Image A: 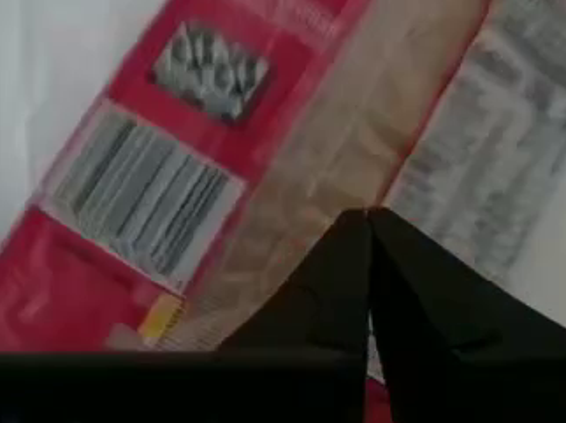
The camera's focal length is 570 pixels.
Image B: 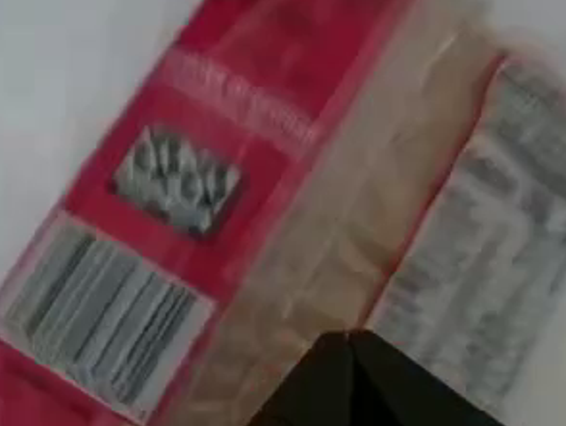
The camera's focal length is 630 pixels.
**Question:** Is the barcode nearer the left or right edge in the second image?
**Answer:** Left.

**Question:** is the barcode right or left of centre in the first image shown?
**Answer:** Left.

